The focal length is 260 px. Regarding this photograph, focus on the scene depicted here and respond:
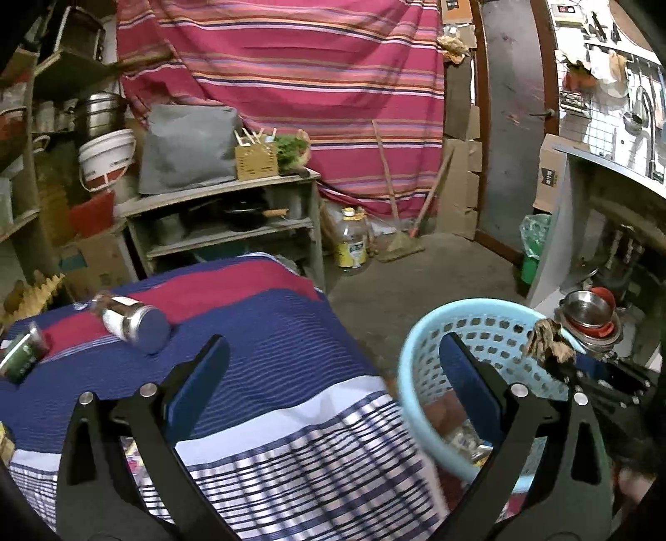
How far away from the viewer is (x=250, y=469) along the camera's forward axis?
148 mm

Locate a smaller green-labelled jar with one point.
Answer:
[21, 358]

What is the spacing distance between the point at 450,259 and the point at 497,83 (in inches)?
47.62

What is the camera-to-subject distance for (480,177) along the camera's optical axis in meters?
1.456

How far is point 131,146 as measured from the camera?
80.3 cm

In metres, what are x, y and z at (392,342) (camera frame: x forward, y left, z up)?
(0.951, -0.228, -0.300)

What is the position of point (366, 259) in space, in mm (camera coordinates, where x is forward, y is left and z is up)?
(1478, -190, 33)

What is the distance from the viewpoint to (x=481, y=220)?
1564mm

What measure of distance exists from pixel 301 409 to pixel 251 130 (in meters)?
1.237

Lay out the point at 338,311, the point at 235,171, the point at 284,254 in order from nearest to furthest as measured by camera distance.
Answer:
1. the point at 235,171
2. the point at 338,311
3. the point at 284,254

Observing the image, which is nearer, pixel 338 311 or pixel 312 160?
pixel 338 311

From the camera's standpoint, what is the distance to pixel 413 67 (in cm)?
119.9

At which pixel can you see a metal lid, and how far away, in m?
[133, 323], 0.226 m

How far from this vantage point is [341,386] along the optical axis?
0.710ft

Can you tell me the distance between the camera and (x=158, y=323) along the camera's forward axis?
25.8 cm

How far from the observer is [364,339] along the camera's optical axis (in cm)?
98.1

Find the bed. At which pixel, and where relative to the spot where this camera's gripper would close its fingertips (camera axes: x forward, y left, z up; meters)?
[267,333], offset (0.149, 0.075, -0.043)

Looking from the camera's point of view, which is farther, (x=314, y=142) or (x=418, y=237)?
(x=418, y=237)

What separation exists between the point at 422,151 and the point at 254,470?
1732mm

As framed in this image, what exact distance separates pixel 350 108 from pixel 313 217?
730mm
